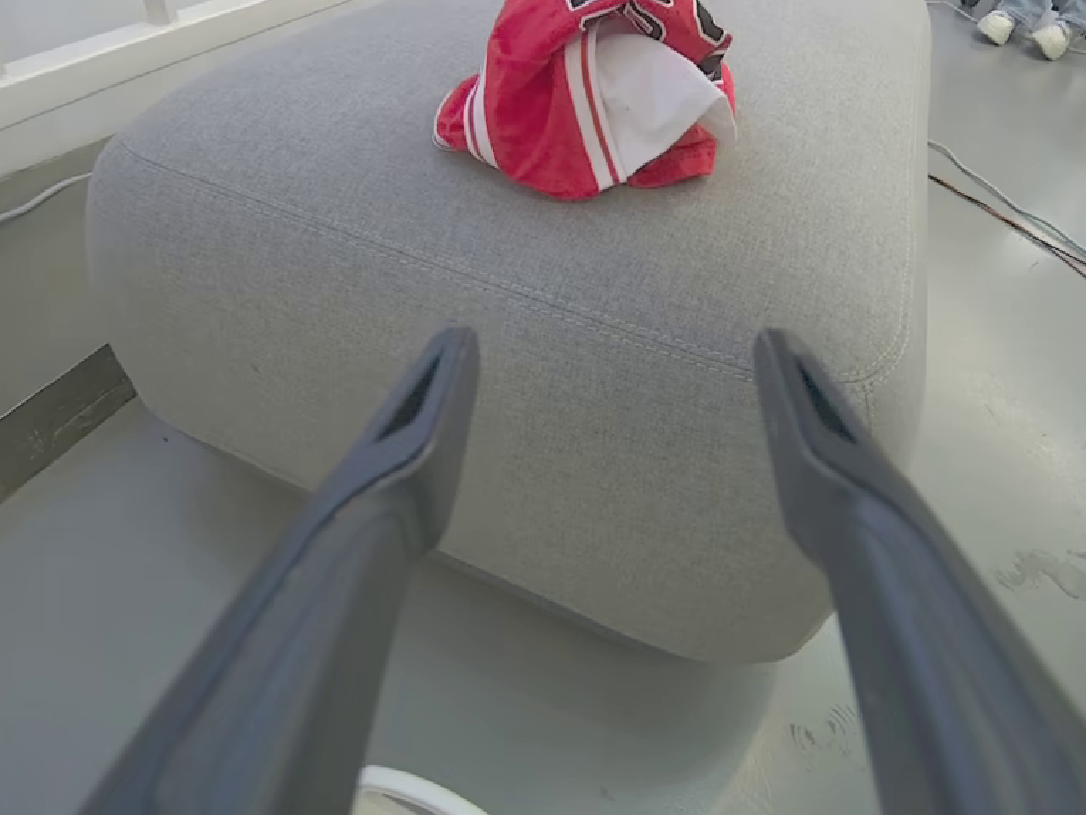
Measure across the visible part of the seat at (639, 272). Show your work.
True span: about 50.3 cm
Edges: (113, 138), (925, 346)
Span in the image = sqrt((925 - 113)^2 + (346 - 138)^2) = 838 px
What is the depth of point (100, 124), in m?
0.87
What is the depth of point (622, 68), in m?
0.37
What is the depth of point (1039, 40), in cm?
195.2
